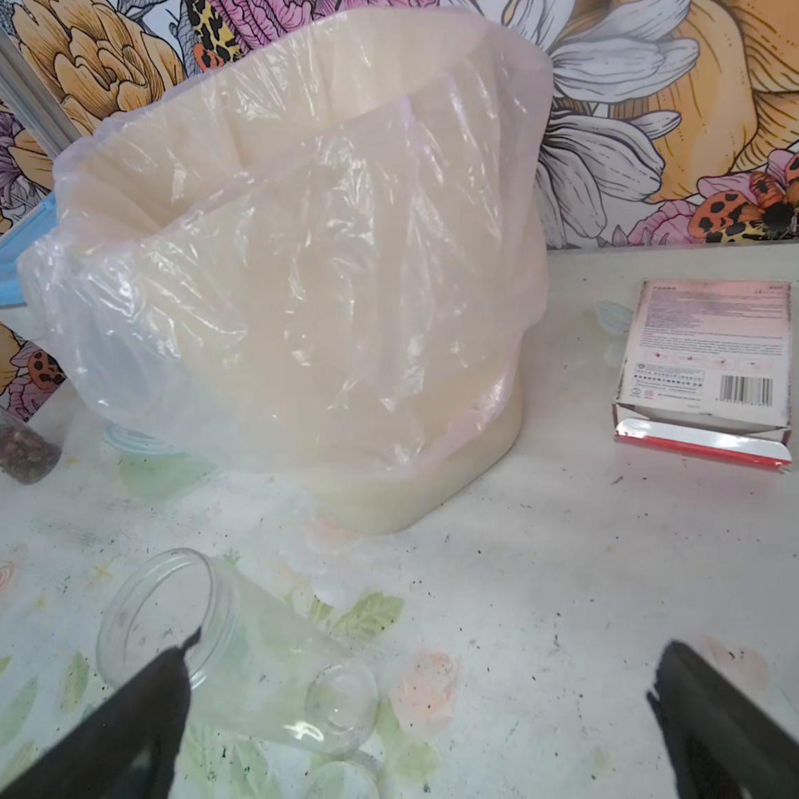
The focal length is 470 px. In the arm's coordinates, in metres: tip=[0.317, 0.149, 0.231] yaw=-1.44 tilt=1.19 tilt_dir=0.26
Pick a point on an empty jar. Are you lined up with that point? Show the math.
Empty jar: pixel (234, 658)
Where the gripper would land if lowered vertically: (539, 770)
Error right in the picture ~ -0.102 m
Error up in the picture ~ 0.024 m
Picture right, in the arm's axes = (cos(yaw), sin(yaw)) = (cos(-1.44), sin(-1.44)) = (0.130, -0.991)
Picture up, in the arm's axes = (-sin(yaw), cos(yaw)) = (0.991, 0.130)
Move = error right * picture right + error up * picture up = -0.102 * (0.130, -0.991) + 0.024 * (0.991, 0.130) = (0.011, 0.104) m
New position = tip + move = (0.317, 0.149) + (0.011, 0.104) = (0.328, 0.253) m
Distance to move = sqrt(0.011**2 + 0.104**2) = 0.105 m
Lined up (within 0.02 m)? 0.105 >= 0.02, so no
